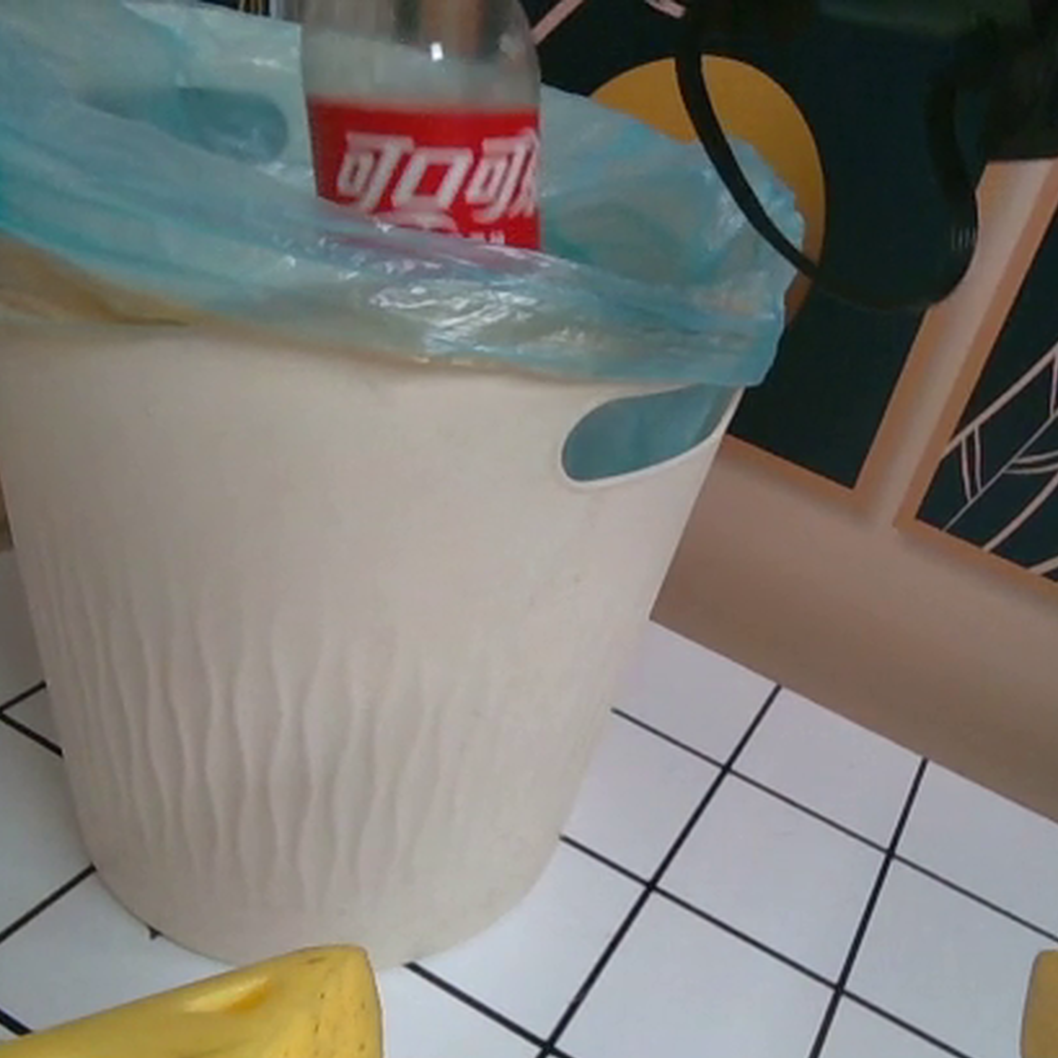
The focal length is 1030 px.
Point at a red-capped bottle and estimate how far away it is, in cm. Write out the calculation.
Pixel: (422, 89)
Opposite edges: (311, 124), (539, 124)
Span in the image = 539 - 311 = 228 px
Real span ≈ 5.4 cm
Distance = focal length * real span / span in the image = 1030 * 5.4 / 228 = 24.4 cm
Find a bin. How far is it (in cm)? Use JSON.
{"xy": [337, 606], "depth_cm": 28.0}
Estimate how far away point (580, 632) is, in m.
0.334
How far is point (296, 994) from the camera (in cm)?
8.0
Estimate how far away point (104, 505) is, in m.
0.267
